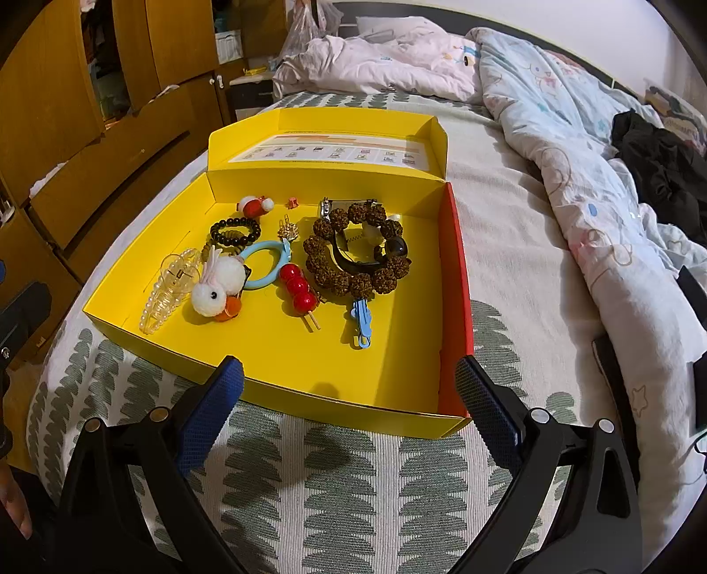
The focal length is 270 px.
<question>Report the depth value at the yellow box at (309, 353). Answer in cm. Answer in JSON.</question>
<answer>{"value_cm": 19.8}</answer>
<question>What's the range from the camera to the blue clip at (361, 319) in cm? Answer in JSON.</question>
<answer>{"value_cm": 20.3}</answer>
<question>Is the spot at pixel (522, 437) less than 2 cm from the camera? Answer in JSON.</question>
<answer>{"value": false}</answer>
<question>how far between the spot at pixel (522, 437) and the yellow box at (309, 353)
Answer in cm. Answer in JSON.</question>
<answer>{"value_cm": 16.2}</answer>
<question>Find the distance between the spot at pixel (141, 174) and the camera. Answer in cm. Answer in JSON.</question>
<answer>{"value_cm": 77.2}</answer>
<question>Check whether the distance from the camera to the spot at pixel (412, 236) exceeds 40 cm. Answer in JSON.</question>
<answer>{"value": false}</answer>
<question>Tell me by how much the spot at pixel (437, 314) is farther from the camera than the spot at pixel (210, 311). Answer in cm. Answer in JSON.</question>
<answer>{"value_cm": 3.1}</answer>
